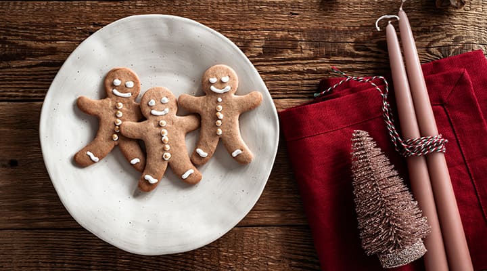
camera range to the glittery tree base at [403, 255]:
52.8 cm.
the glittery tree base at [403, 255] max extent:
4.8 cm.
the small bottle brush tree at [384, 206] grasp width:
6.0 cm.
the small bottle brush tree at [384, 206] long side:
14.5 cm.
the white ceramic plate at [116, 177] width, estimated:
26.1 cm.
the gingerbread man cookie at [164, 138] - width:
8.2 cm.
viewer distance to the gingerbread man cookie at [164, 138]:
55.4 cm.
